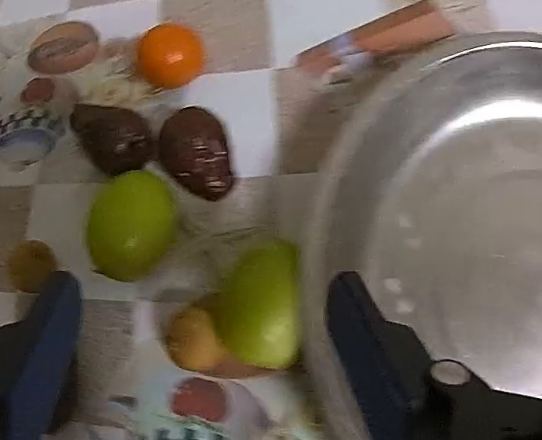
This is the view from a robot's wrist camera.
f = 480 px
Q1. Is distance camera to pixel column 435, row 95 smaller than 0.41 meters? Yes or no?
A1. Yes.

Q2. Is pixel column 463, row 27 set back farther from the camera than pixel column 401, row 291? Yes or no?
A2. Yes.

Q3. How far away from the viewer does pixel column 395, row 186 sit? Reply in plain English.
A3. Maybe 0.212 meters.

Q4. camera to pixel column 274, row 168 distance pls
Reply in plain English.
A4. Its depth is about 0.225 meters.

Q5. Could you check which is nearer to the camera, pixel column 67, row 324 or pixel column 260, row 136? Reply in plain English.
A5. I'd say pixel column 67, row 324.

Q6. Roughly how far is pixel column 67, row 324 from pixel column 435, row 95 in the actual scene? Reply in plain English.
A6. They're about 0.182 meters apart.

